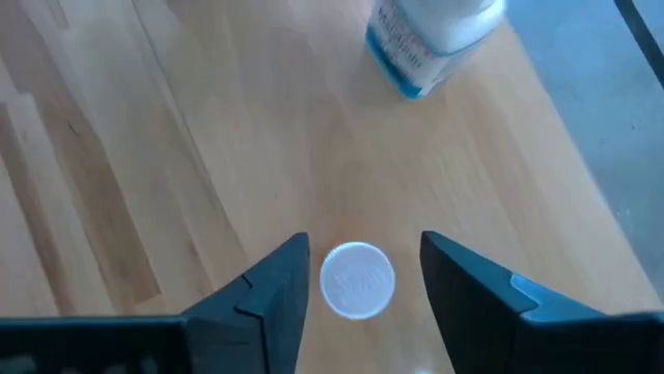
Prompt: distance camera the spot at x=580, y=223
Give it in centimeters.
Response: 18.9

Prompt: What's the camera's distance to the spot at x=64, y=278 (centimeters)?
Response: 30.4

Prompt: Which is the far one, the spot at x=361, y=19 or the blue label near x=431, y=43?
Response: spot at x=361, y=19

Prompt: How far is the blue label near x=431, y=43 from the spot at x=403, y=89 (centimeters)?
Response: 4.5

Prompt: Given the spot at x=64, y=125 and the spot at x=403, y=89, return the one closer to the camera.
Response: spot at x=403, y=89

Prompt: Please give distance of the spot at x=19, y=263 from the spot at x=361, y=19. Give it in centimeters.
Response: 36.2

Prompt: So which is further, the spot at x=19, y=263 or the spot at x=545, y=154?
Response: spot at x=19, y=263

